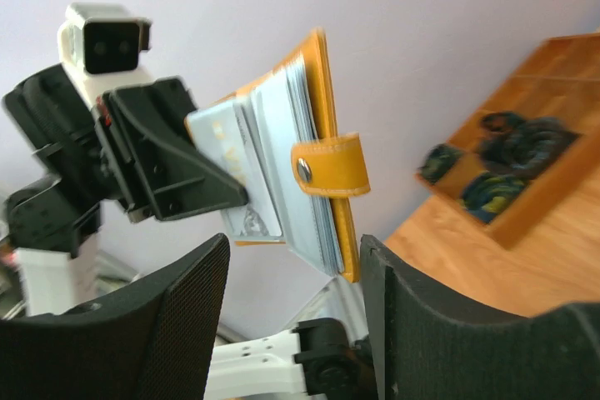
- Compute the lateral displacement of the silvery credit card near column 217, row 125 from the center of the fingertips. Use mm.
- 52 millimeters left
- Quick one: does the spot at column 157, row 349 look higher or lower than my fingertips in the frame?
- lower
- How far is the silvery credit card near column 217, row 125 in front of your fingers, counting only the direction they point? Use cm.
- 10.0 centimeters
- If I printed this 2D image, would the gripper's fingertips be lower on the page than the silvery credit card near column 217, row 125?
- yes
